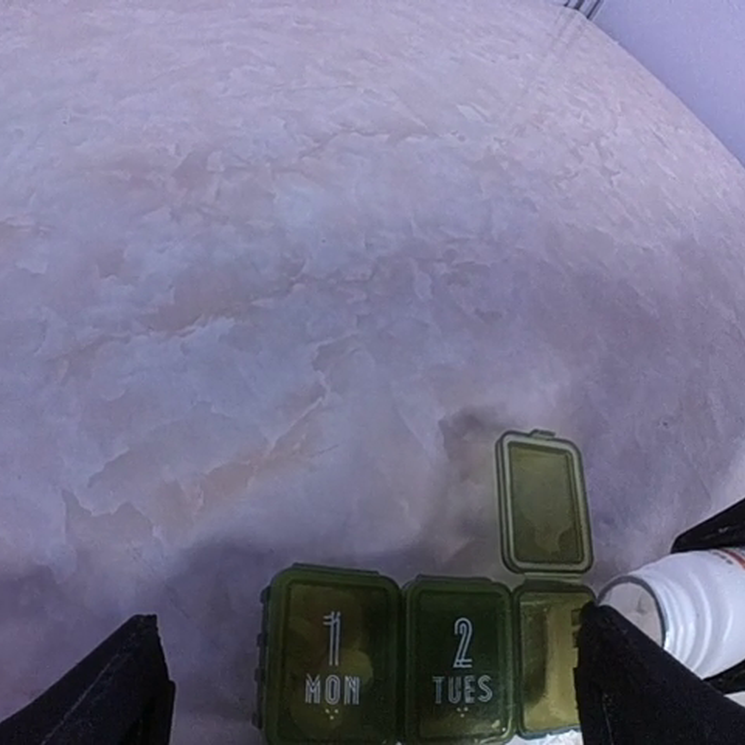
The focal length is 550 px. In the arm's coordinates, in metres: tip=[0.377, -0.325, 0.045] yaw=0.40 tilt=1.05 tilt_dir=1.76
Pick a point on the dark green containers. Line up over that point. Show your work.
Dark green containers: at (402, 661)
Where the gripper would land: (351, 648)
Offset right in the image ≈ 0.012 m
Offset up in the image ≈ -0.003 m
Image right, in the arm's axes = (cos(yaw), sin(yaw)) = (cos(0.40), sin(0.40)) = (0.921, 0.389)
Image up, in the arm's axes = (-sin(yaw), cos(yaw)) = (-0.389, 0.921)
Move = offset right × image right + offset up × image up = 0.012 × (0.921, 0.389) + (-0.003) × (-0.389, 0.921) = (0.012, 0.002) m
Goal = tip + move = (0.377, -0.325) + (0.012, 0.002) = (0.389, -0.323) m
Length of the move = √(0.012² + 0.002²) = 0.012 m
Lined up before moving (within 0.02 m)? 0.012 < 0.02, so yes
